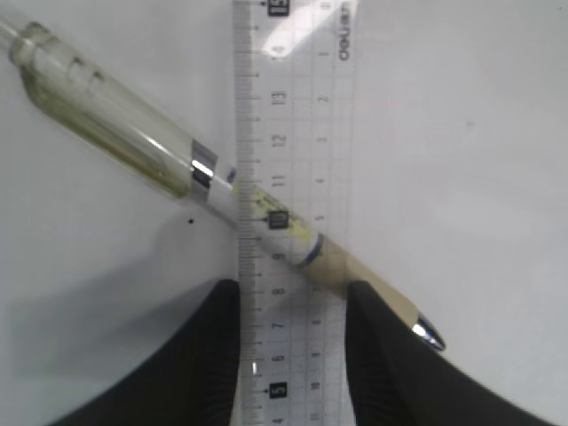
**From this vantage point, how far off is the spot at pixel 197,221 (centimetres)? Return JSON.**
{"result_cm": 11.0}

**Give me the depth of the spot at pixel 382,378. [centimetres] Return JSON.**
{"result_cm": 8.1}

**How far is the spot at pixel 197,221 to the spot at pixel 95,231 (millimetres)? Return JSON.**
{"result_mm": 24}

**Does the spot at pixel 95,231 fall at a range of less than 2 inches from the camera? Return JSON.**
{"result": false}

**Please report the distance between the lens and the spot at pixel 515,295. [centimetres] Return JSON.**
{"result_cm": 13.8}

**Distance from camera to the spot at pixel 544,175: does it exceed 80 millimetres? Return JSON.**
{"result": true}

